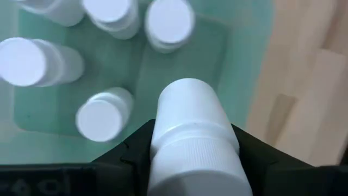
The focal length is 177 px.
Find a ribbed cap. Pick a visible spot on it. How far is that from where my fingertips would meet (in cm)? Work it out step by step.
Where the fingertips would meet: at (191, 130), depth: about 11.0 cm
Ribbed cap: at (197, 162), depth: about 5.8 cm
Forward = object depth - fingertip depth = 5.8 - 11.0 = -5.2 cm
Right of the fingertips: about -0.3 cm
Down from the fingertips: about 0.2 cm
Straight-line distance = sqrt(forward^2 + right^2 + down^2) = sqrt((-5.2)^2 + (-0.3)^2 + 0.2^2) = 5.2 cm
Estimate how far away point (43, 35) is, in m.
0.200
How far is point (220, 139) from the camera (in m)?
0.070
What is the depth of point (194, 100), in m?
0.092
